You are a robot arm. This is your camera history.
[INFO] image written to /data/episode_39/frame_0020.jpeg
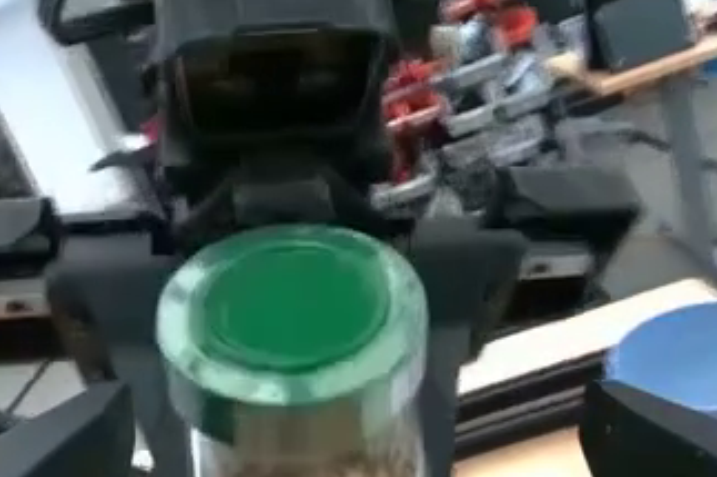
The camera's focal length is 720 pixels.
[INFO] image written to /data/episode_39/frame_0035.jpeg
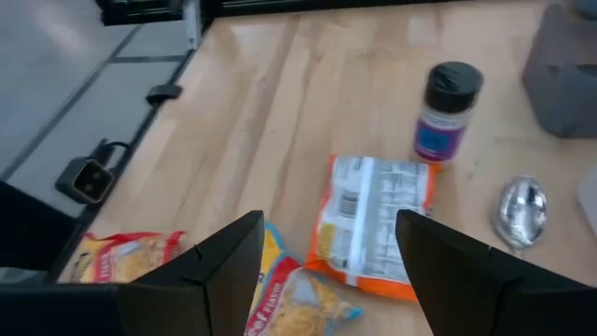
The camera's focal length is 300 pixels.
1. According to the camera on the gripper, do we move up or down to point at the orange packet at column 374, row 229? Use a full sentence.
In the camera picture, the jaws need to travel toward the orange packet at column 374, row 229 by going down.
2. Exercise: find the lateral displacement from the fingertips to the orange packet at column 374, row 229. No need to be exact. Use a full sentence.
With respect to the gripper tips, the lateral displacement of the orange packet at column 374, row 229 is 5 centimeters to the right.
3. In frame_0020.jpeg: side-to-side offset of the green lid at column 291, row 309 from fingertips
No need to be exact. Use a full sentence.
I need to move sideways to line up with the green lid at column 291, row 309, and the move is 1 centimeter to the left.
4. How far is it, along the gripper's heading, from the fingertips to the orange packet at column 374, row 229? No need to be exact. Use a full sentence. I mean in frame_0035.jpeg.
Measured along the approach axis, the fingertips are short of the orange packet at column 374, row 229 by 13 centimeters.
